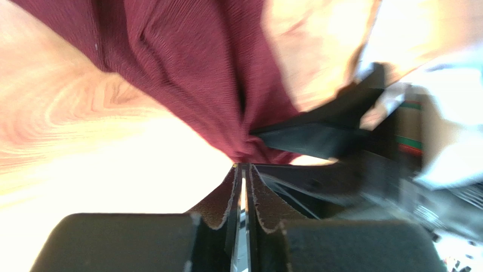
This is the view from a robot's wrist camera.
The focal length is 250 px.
The cloth at column 185, row 47 lies to the gripper's left.
To be level with the cloth at column 185, row 47, the gripper must still advance 2.1 inches.
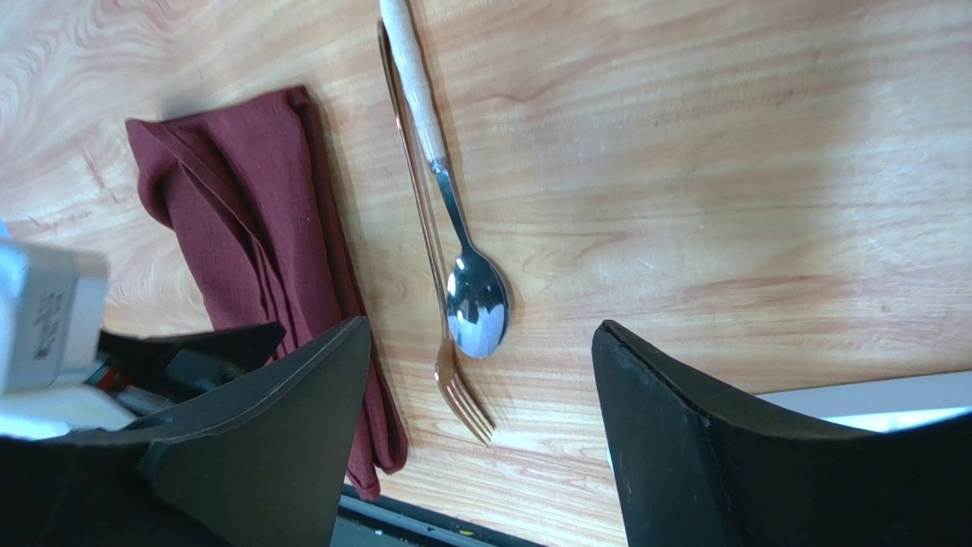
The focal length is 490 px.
The maroon cloth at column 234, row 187 lies to the gripper's left.
To be level with the spoon, the gripper must still advance 2.3 inches.
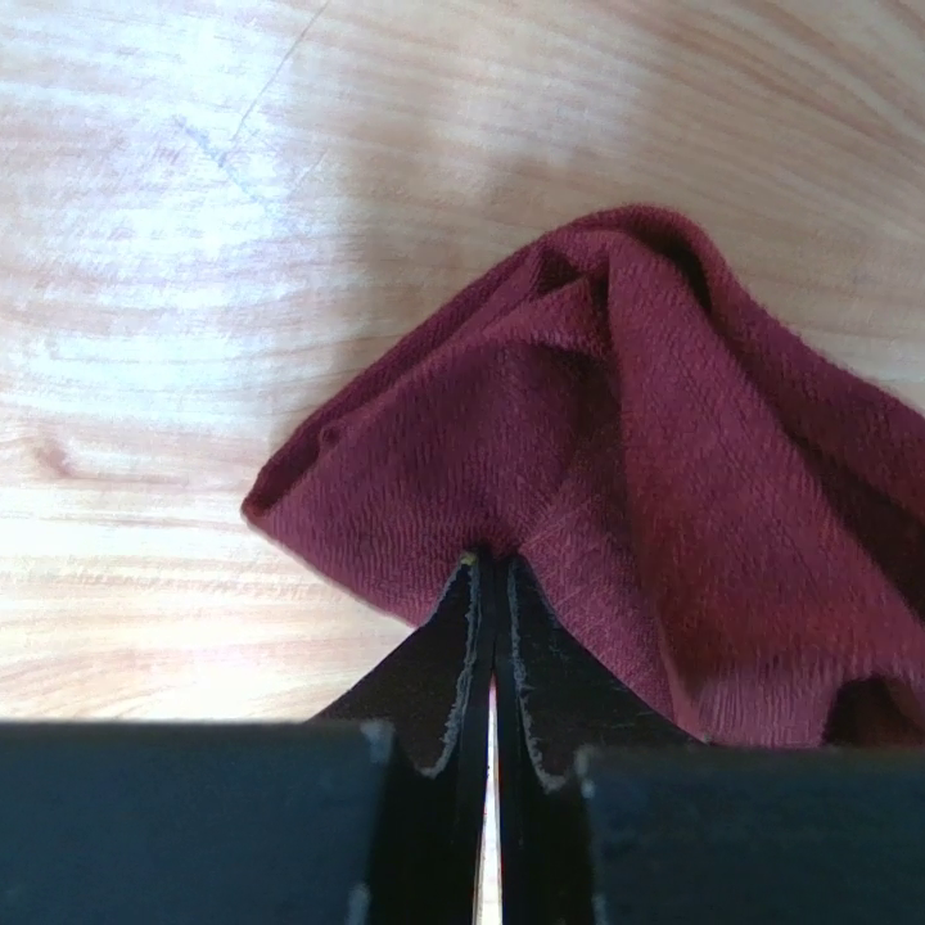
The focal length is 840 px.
The cloth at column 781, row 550 lies to the gripper's right.
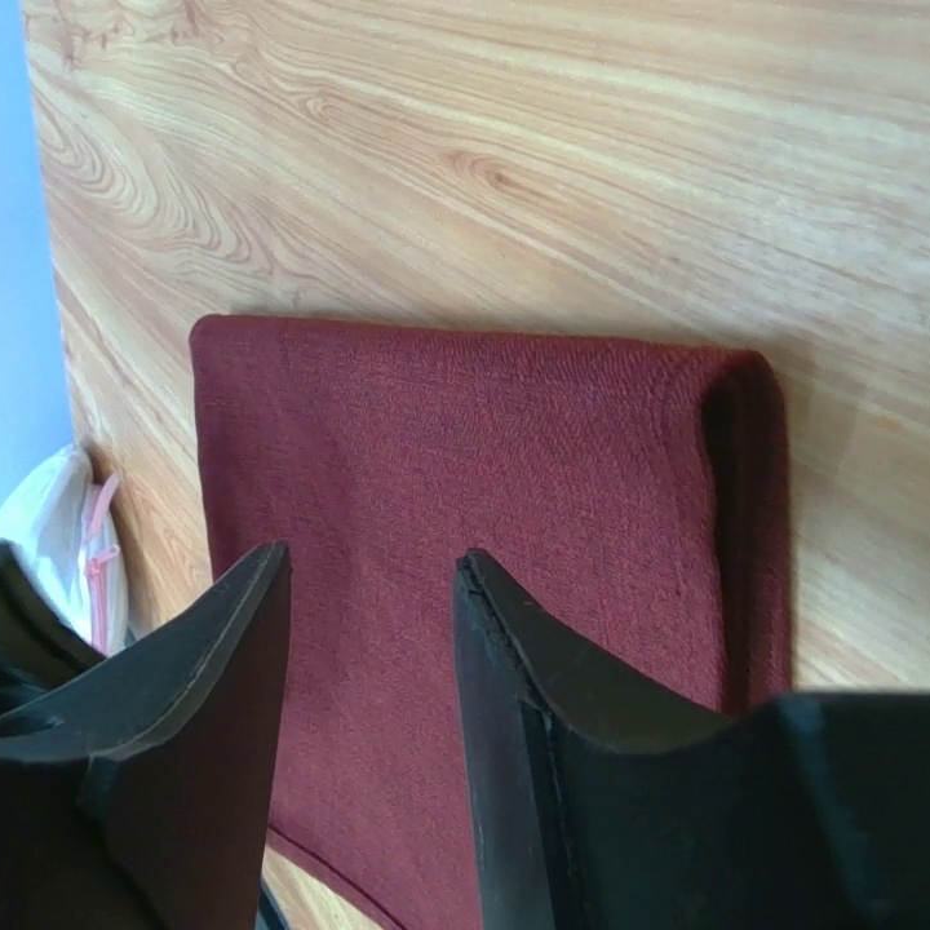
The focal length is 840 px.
The cloth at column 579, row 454 lies to the gripper's right.
